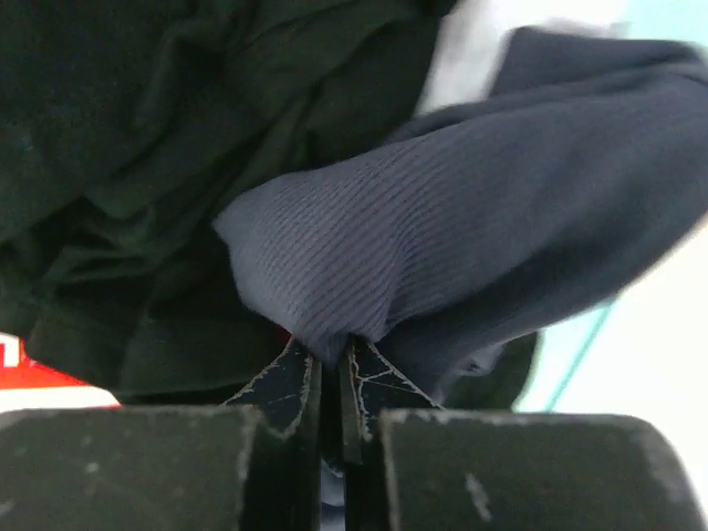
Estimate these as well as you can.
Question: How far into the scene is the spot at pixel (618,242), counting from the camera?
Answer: 13.8 cm, roughly.

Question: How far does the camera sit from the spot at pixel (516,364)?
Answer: It's roughly 19.4 cm from the lens.

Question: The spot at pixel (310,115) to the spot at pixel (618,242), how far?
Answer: About 9.3 cm.

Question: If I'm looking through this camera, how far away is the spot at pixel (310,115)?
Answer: It's roughly 12.0 cm from the lens.

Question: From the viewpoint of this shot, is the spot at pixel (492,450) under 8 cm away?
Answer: Yep.

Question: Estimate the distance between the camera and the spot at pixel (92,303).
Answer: Roughly 12.7 cm from the viewpoint.

